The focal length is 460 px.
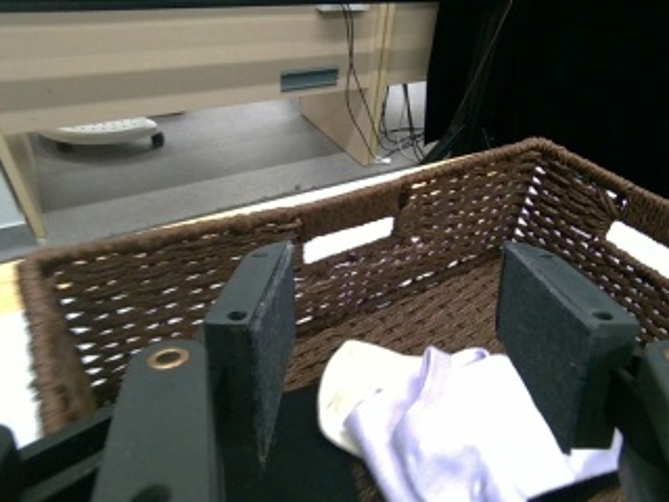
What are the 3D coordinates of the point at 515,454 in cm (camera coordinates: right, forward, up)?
(9.5, 23.3, -10.7)

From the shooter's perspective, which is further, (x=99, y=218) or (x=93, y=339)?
(x=99, y=218)

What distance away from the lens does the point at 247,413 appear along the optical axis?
0.074m

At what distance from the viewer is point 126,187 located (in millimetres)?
1631

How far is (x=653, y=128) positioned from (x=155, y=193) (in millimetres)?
1551

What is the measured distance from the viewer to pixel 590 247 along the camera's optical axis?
1.185 feet

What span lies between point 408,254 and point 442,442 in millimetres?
161

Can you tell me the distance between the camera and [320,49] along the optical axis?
4.824 feet

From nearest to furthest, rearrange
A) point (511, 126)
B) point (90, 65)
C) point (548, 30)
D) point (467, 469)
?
point (467, 469)
point (90, 65)
point (548, 30)
point (511, 126)

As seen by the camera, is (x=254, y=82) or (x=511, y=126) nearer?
(x=254, y=82)

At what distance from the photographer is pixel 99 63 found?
122.1 centimetres

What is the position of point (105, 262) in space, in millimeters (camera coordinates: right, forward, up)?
(-121, 243, -6)

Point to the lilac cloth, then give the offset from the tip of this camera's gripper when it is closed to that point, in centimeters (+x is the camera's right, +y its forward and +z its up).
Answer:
(450,429), offset (4.7, 12.2, -8.6)

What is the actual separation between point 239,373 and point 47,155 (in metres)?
2.044

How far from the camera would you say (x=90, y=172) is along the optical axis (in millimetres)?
1689

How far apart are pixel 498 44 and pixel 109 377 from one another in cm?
144.3

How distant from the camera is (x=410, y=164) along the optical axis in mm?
1865

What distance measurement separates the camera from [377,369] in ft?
1.001
